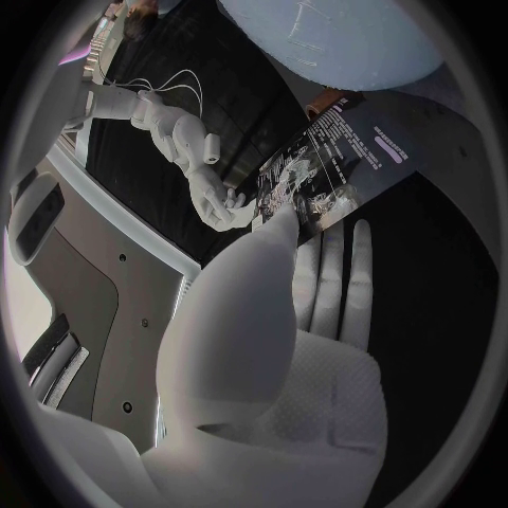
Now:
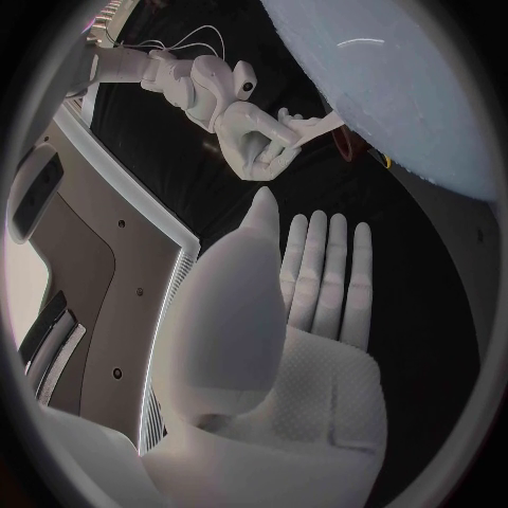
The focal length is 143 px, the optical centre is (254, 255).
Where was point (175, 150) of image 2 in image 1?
[169, 181]
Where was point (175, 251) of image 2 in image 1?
[177, 279]
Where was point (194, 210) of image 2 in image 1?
[192, 236]
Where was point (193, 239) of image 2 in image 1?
[194, 266]
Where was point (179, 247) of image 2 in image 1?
[181, 275]
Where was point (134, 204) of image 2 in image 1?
[134, 238]
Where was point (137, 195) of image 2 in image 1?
[135, 228]
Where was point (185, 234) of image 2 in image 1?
[186, 261]
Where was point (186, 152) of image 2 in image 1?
[180, 181]
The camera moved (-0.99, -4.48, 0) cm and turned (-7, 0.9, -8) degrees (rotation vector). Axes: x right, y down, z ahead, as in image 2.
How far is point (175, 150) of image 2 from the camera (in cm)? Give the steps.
Same point in image 1: (169, 181)
Lens distortion: too large to triangulate
Depth ≈ 101.3 cm
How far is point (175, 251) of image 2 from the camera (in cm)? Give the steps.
Same point in image 1: (177, 279)
Lens distortion: too large to triangulate
Depth ≈ 143.1 cm
